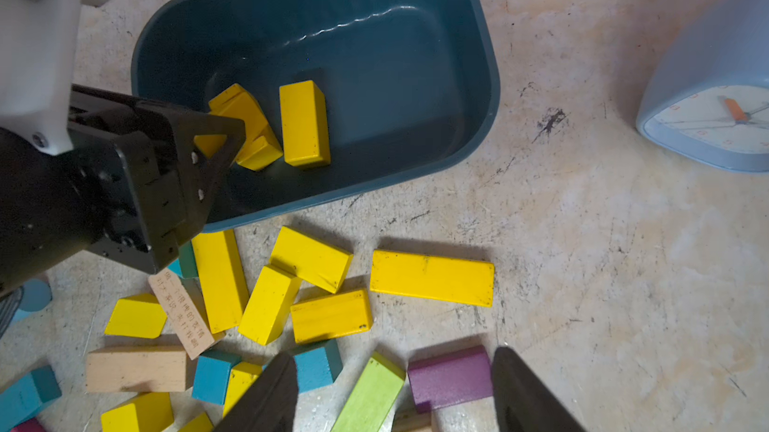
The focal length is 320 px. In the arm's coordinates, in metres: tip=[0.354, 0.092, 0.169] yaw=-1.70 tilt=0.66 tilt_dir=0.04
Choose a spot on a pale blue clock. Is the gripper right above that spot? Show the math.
Pale blue clock: at (742, 81)
Where the gripper would land: (417, 307)
Gap right in the image ~ 0.172 m
Gap up in the image ~ 0.118 m
Image right, in the arm's axes = (cos(yaw), sin(yaw)) = (cos(-1.70), sin(-1.70)) = (-0.129, -0.992)
Image up, in the arm's axes = (-sin(yaw), cos(yaw)) = (0.992, -0.129)
Move = gap right * image right + gap up * image up = 0.172 * (-0.129, -0.992) + 0.118 * (0.992, -0.129) = (0.095, -0.186) m
Target = tip + move = (0.354, 0.092) + (0.095, -0.186) = (0.449, -0.094) m
Distance to move = sqrt(0.095**2 + (-0.186)**2) = 0.209 m
Lined up (within 0.02 m)? 0.209 >= 0.02, so no
